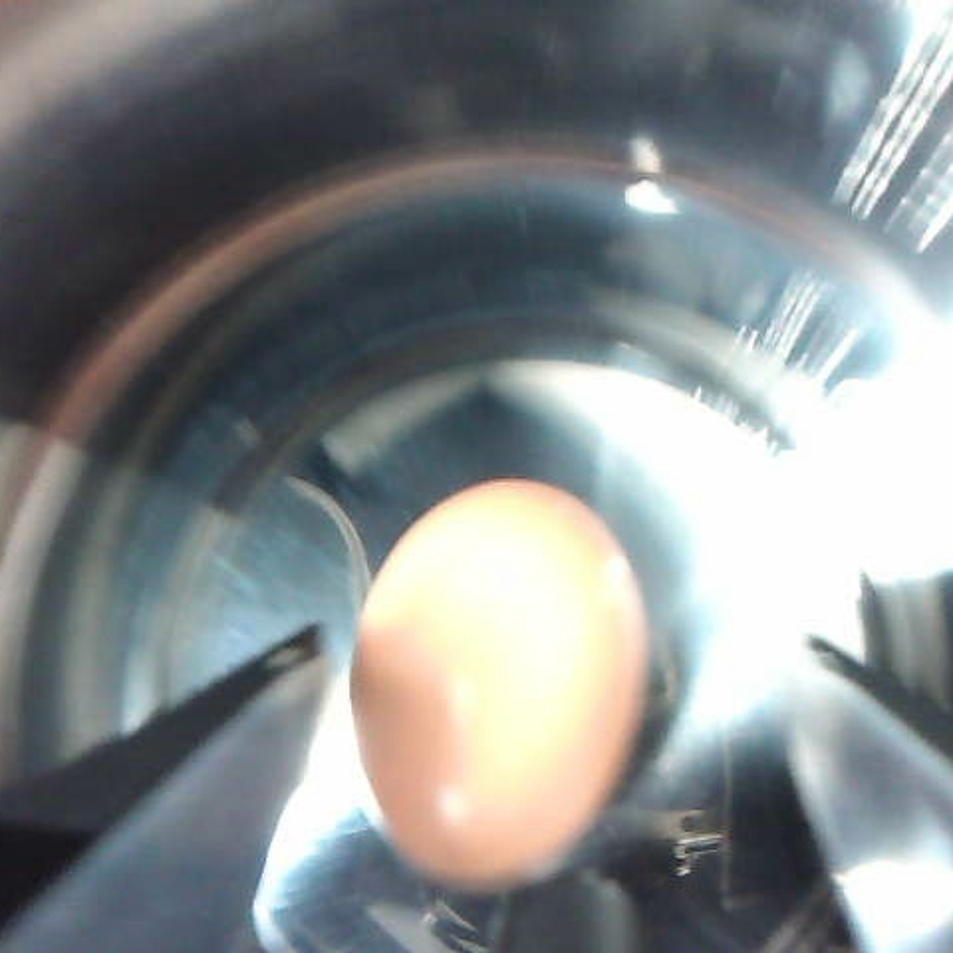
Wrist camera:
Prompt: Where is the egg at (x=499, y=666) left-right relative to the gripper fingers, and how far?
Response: left 0.8cm

